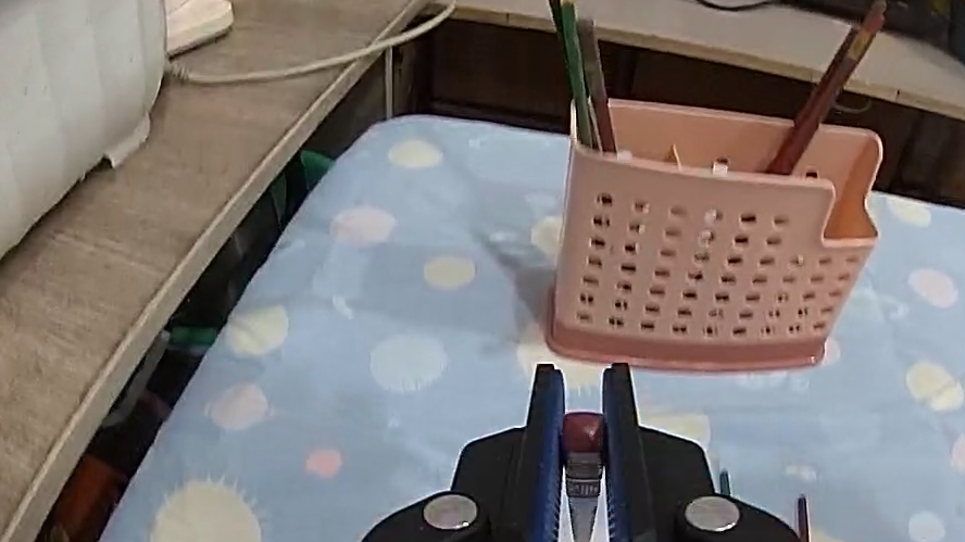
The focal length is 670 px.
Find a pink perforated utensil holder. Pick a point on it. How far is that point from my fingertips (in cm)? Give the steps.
Where the fingertips would meet: at (581, 382), depth ≈ 13.1 cm
Pink perforated utensil holder: at (706, 254), depth ≈ 35.6 cm
Ahead = object depth − fingertip depth = 35.6 − 13.1 = 22.5 cm
Right of the fingertips ≈ 6.7 cm
Down from the fingertips ≈ -1.0 cm
Straight-line distance = √(ahead² + right² + down²) = √(22.5² + 6.7² + (-1.0)²) = 23.5 cm
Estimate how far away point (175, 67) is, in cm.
47.2
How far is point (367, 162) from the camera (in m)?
0.539
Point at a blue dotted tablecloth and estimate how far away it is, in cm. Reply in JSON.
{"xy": [386, 395], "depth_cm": 36.3}
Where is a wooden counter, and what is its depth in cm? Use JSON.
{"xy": [71, 287], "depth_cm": 30.0}
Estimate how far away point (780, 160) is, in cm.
37.4
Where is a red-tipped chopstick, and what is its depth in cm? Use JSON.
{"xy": [584, 488], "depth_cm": 11.6}
